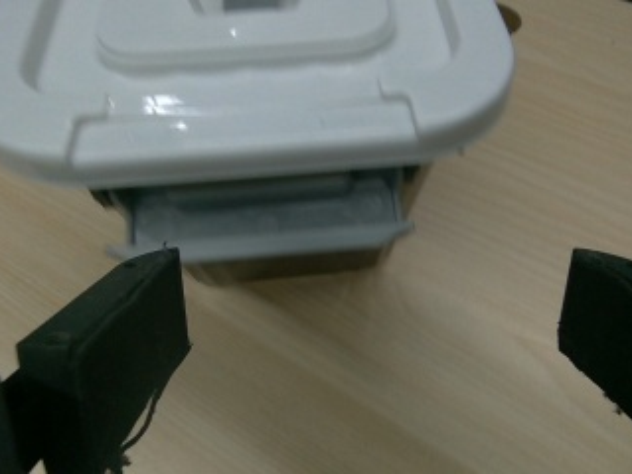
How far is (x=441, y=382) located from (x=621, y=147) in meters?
0.209

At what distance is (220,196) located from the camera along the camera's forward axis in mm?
139

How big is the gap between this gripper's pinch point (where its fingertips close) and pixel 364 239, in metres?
0.031

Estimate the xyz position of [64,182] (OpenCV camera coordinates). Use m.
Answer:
(-0.072, -0.015, 0.125)

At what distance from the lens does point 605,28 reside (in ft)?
1.128

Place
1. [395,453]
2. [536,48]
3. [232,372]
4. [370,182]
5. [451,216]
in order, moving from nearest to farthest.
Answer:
[370,182] → [395,453] → [232,372] → [451,216] → [536,48]

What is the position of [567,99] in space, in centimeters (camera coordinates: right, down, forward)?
(18.4, -10.0, 30.3)

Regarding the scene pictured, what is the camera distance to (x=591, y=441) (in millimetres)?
193

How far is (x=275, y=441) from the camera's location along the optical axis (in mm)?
200

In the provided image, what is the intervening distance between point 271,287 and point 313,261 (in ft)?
0.101

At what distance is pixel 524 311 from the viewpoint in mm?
226

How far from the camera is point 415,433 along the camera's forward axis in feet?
0.651

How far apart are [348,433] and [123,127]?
0.161m

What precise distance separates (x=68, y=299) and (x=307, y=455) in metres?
0.153

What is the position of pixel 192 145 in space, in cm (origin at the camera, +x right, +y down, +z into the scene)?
(-3.3, -2.5, 11.8)

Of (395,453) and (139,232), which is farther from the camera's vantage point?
(395,453)

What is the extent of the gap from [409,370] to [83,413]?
6.93 inches

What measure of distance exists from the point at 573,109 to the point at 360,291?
21.1 centimetres

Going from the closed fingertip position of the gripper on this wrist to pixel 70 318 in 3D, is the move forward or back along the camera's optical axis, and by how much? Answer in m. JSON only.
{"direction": "back", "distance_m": 0.046}

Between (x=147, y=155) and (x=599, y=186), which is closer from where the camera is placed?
(x=147, y=155)

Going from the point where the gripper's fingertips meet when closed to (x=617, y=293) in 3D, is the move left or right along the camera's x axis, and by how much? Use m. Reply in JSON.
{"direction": "right", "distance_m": 0.040}

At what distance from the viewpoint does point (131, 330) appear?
7.2 centimetres

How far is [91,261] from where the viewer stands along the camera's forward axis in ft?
0.824

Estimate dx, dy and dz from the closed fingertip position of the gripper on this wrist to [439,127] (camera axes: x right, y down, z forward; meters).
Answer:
(0.021, -0.037, 0.008)

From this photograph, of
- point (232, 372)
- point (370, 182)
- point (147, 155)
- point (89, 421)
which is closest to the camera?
point (89, 421)

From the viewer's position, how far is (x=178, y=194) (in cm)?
13.7

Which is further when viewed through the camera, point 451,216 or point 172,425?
point 451,216
